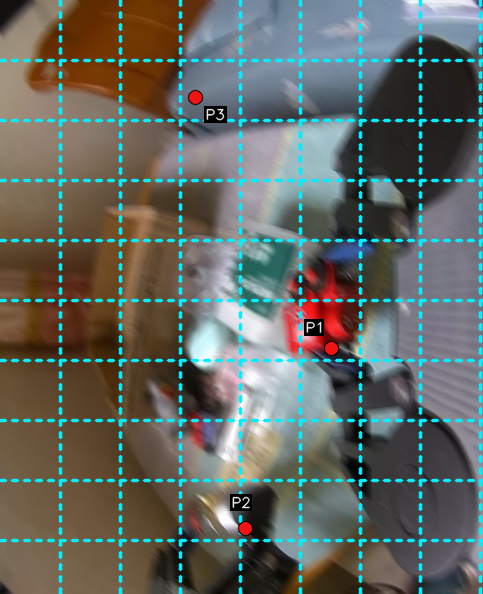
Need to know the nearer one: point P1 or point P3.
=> point P1
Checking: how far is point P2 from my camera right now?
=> 126 mm
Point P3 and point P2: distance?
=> 941 mm
